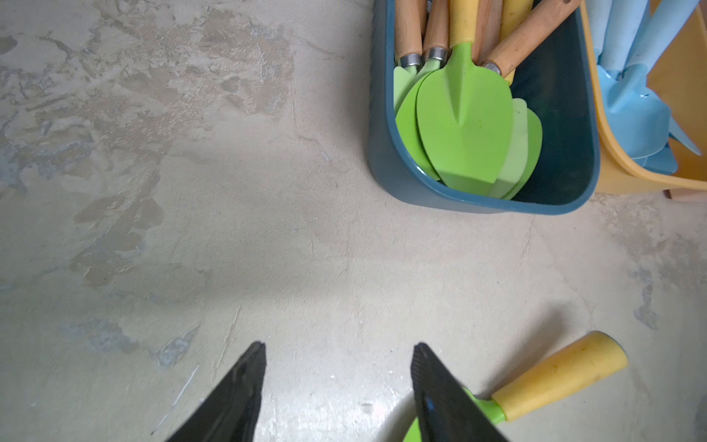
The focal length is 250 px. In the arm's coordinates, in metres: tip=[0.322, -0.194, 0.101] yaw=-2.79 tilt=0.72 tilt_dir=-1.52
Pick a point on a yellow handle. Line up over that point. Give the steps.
Yellow handle: at (558, 374)
Where the gripper would land: (314, 318)
Offset right in the picture ≈ 0.179 m
Offset up in the picture ≈ -0.041 m
Picture right, in the arm's axes = (cos(yaw), sin(yaw)) = (cos(-2.79), sin(-2.79)) = (-0.939, -0.344)
Picture up, in the arm's axes = (-sin(yaw), cos(yaw)) = (0.344, -0.939)
Move = offset right × picture right + offset up × picture up = 0.179 × (-0.939, -0.344) + (-0.041) × (0.344, -0.939) = (-0.182, -0.023) m
Goal = tip + move = (0.322, -0.194) + (-0.182, -0.023) = (0.140, -0.217) m
Distance to move = √((-0.182)² + (-0.023)²) = 0.183 m
Lined up before the move (within 0.02 m)? 0.183 ≥ 0.02, so no
